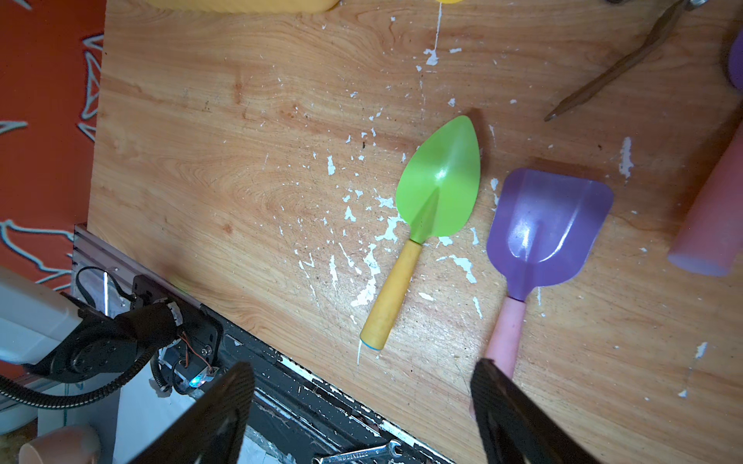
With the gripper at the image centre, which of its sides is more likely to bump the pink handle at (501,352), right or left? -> Right
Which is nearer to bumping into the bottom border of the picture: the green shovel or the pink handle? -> The pink handle
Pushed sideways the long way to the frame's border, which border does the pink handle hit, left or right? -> Left
